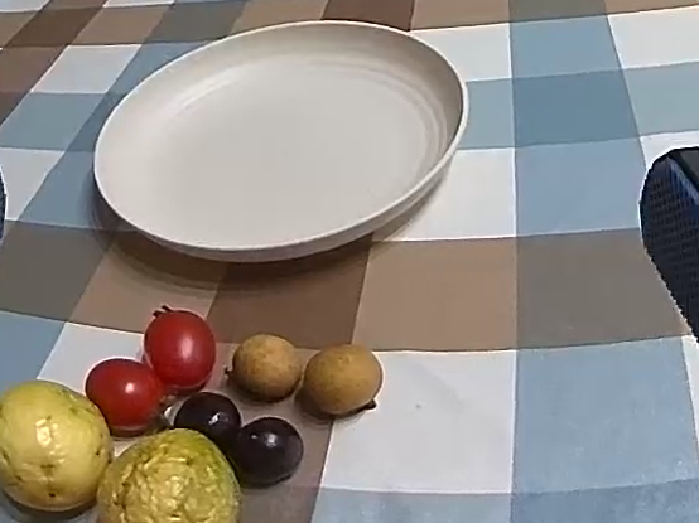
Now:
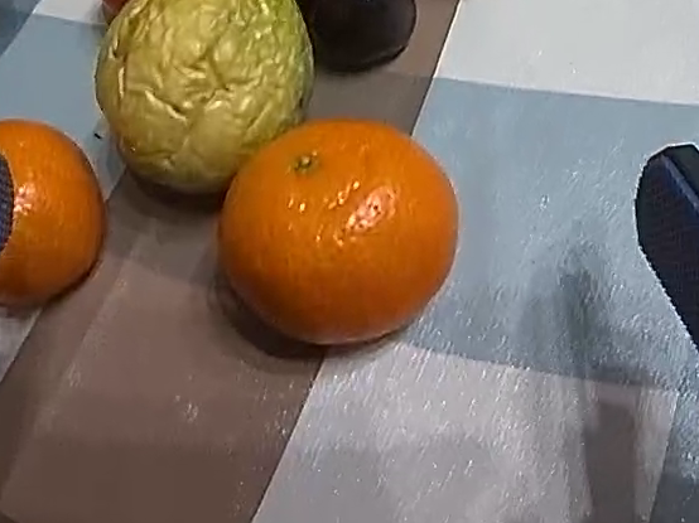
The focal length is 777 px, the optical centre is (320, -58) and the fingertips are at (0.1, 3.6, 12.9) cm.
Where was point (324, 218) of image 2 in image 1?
out of view
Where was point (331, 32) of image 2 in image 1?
[246, 465]
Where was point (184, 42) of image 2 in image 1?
[164, 501]
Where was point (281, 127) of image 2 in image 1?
out of view
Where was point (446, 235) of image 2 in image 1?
out of view
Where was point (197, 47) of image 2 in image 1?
[173, 503]
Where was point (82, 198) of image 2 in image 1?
out of view
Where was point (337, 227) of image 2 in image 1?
out of view
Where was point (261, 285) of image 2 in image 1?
out of view
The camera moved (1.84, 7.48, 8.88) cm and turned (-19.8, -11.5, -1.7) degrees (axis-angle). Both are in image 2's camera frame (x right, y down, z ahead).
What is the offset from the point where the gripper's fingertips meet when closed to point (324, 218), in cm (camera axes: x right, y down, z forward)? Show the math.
In image 1: out of view, so can't triangulate
Estimated depth ≈ 12.2 cm
Right of the camera ≈ 0.1 cm
Down from the camera ≈ 4.6 cm
From the fingertips = (right, down, depth) − fingertips = (0.1, 4.6, 12.2) − (0.1, 3.6, 12.9) = (0.0, 1.0, -0.7) cm
Between the fingers? yes
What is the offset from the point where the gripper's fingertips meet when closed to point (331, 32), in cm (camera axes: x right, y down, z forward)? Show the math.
In image 1: (246, 465)
Lens distortion: too large to triangulate
Estimated depth ≈ 18.6 cm
Right of the camera = (x − centre x) × depth ÷ focal length = (331 − 320) × 18.6 ÷ 777 = 0.3 cm
Down from the camera = (y − centre y) × depth ÷ focal length = (32 − (-58)) × 18.6 ÷ 777 = 2.2 cm
From the fingertips = (right, down, depth) − fingertips = (0.3, 2.2, 18.6) − (0.1, 3.6, 12.9) = (0.2, -1.4, 5.7) cm
Between the fingers? no
